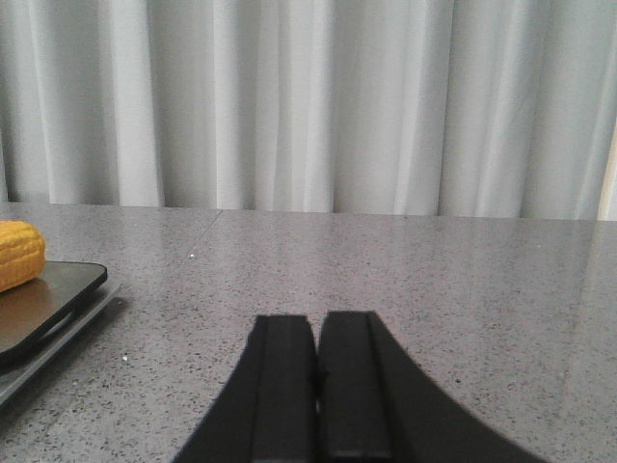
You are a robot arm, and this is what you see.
camera range to the spot at pixel (423, 441): 0.063 m
camera range to the spot at pixel (31, 428): 0.261 m
camera range to the spot at pixel (73, 371): 0.313 m
camera range to the spot at pixel (483, 333): 0.379 m
camera range to the spot at pixel (388, 370): 0.080 m
